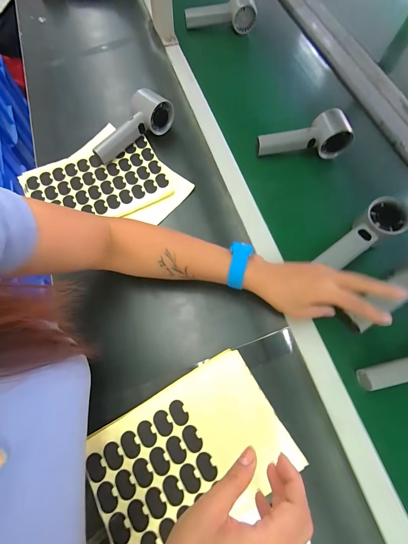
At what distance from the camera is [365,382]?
0.312 m

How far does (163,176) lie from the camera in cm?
43.9

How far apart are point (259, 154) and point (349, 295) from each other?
11.68 inches

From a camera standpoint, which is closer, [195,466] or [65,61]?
[195,466]

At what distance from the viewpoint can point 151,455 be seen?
1.006 ft

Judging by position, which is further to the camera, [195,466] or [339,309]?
[339,309]

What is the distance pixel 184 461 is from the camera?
0.302 metres

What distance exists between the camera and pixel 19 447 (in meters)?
0.178

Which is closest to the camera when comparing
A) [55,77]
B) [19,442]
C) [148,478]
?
[19,442]

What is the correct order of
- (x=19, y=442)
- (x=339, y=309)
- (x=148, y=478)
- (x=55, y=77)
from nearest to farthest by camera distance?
(x=19, y=442), (x=148, y=478), (x=339, y=309), (x=55, y=77)

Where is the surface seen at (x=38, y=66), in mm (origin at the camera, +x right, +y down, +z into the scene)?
(-373, -464, 588)

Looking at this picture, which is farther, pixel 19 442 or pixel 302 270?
pixel 302 270

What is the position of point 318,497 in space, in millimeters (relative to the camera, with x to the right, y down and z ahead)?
(134, 265, 306)

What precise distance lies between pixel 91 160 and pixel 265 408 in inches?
19.05

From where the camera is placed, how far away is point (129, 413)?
1.050 feet

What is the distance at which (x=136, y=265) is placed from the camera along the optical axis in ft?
1.094

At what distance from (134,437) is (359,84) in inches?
31.21

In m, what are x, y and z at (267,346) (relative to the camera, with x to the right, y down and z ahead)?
(0.084, 0.100, 0.348)

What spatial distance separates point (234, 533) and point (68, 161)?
0.537 meters

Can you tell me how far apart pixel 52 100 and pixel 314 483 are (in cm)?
83.5

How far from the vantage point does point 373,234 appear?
1.209ft

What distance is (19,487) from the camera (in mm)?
171

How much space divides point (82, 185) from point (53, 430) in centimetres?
37.3
